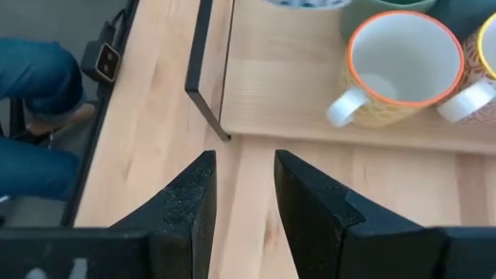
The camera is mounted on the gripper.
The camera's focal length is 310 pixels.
Input: Relative to the yellow-rimmed mug seen at 491,100, does the gripper go away from or toward it when sliding slightly right in the camera's view?
Output: toward
Input: Suppose a fan blew on the yellow-rimmed mug seen at 491,100 from the side that faces away from the centre of the picture. Which way would it get pushed, left or right?
Output: left
